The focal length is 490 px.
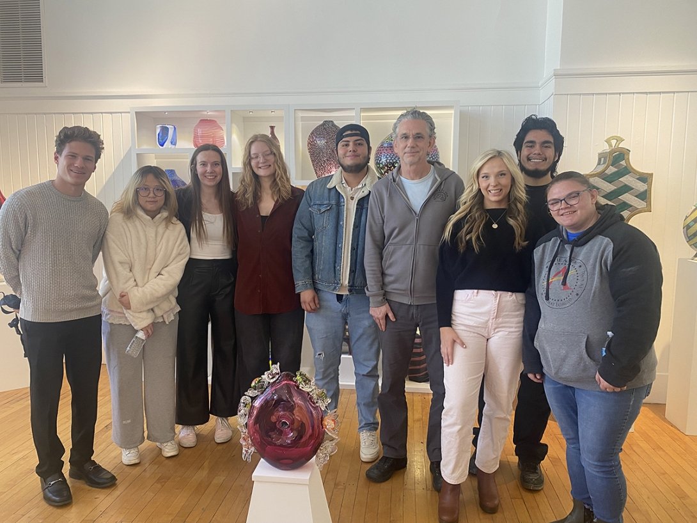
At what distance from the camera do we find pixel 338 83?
12.2 feet

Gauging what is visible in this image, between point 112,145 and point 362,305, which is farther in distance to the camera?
point 112,145

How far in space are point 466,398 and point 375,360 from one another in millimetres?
590

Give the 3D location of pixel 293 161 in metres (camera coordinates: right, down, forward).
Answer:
(-0.40, -0.73, 3.54)

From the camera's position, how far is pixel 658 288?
1.46 meters

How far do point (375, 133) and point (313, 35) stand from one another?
0.89m

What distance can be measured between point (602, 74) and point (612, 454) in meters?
2.57

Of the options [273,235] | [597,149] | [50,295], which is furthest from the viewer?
[597,149]

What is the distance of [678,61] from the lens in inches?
123

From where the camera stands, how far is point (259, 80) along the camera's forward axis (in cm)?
378

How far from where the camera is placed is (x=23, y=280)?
1.99 metres

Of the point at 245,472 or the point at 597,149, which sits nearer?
the point at 245,472

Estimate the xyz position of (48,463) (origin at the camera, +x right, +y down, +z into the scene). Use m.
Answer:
(-1.29, 0.87, 2.08)

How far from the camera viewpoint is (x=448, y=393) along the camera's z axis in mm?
1894

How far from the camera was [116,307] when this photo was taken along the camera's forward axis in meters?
2.23

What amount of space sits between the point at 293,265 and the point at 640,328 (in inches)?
57.0

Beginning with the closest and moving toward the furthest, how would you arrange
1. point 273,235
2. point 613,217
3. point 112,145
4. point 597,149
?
1. point 613,217
2. point 273,235
3. point 597,149
4. point 112,145

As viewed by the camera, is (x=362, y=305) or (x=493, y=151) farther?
(x=362, y=305)

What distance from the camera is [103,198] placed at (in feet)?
13.3

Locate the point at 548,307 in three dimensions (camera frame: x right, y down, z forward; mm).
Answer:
(683, 156, 1658)

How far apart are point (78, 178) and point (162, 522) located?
145 cm

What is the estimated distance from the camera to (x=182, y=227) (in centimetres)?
234

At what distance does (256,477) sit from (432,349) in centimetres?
90
